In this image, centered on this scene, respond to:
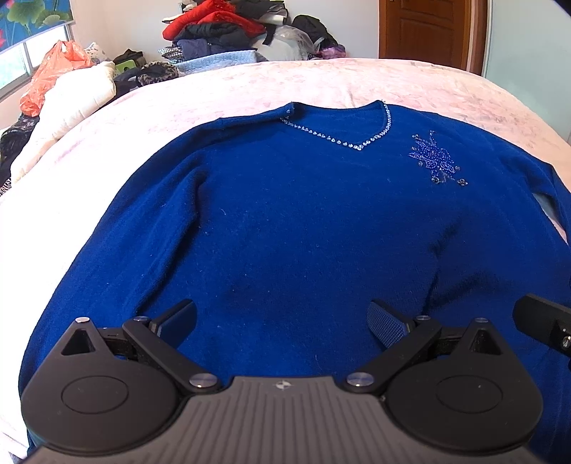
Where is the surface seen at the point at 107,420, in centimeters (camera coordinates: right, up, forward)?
(-3.8, -4.0, 3.8)

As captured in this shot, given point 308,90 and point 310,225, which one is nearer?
point 310,225

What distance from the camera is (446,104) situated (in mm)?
391

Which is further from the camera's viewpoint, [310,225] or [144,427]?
[310,225]

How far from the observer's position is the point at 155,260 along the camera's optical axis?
0.193 meters

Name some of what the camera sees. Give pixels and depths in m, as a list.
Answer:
- blue sweater (303,221): 0.213 m
- pink bed (357,78): 0.491 m

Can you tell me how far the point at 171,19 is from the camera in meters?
1.444

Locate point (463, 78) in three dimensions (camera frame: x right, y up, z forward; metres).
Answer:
(0.502, 0.439, 0.518)

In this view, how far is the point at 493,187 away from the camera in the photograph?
0.222 m

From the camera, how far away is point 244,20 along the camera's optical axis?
1364 millimetres

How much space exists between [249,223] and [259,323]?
0.086 meters

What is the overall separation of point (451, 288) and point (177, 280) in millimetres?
195

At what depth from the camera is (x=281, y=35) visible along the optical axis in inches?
60.06

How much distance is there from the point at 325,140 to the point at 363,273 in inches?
7.50

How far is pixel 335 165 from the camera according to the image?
26.3 cm

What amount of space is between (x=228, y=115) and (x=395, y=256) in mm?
347

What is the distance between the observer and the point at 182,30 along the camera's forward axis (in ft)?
4.417

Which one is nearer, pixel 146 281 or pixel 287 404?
pixel 287 404
